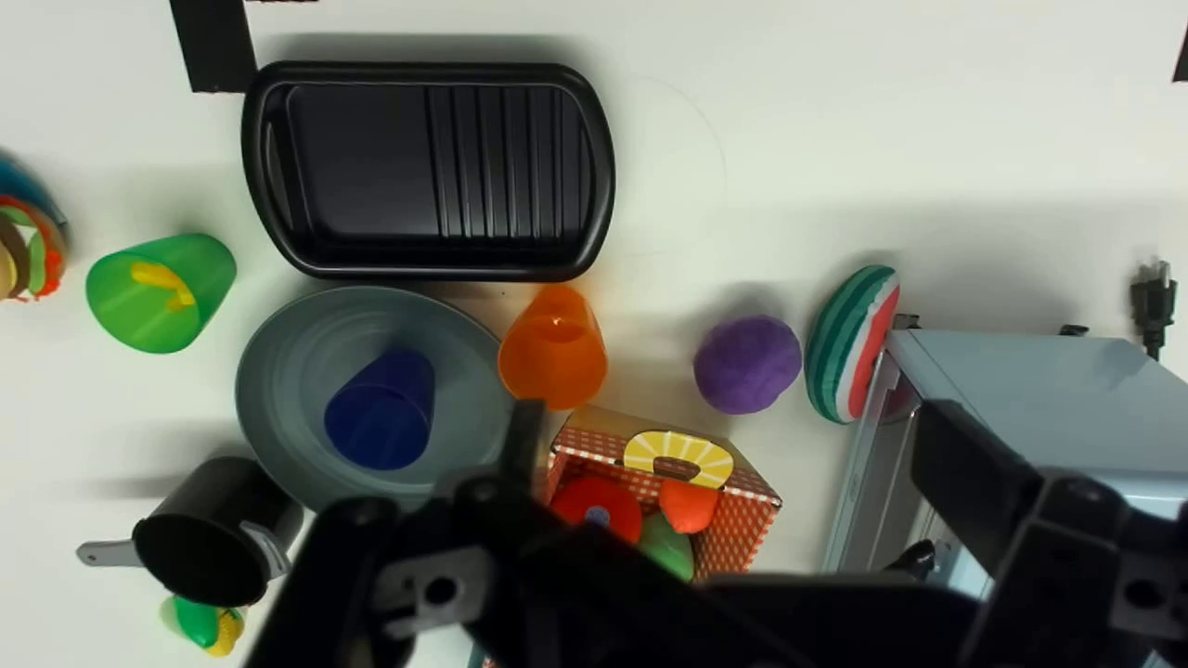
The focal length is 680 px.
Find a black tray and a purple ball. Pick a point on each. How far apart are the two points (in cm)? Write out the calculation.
Black tray: pixel (371, 159), depth ≈ 49.7 cm
Purple ball: pixel (747, 364), depth ≈ 49.8 cm
Difference in the image plane ≈ 31.2 cm
Depth difference = 49.8 − 49.7 = 0.1 cm
Straight-line distance = √(difference in the image plane² + depth difference²) = √(31.2² + 0.1²) = 31.2 cm
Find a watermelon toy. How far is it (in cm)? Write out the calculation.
Location: (846, 343)
Edges: (822, 416), (870, 266)
Apparent span = √((870 − 822)² + (416 − 266)²) = 157 px
Real span ≈ 12.3 cm
Depth = focal length × real span ÷ apparent span = 680 × 12.3 ÷ 157 = 53.3 cm
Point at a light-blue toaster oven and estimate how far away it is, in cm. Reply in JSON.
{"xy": [1039, 400], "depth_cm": 43.5}
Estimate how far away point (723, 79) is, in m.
0.47
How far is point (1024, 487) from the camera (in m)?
0.12
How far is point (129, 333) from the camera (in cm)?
49.2
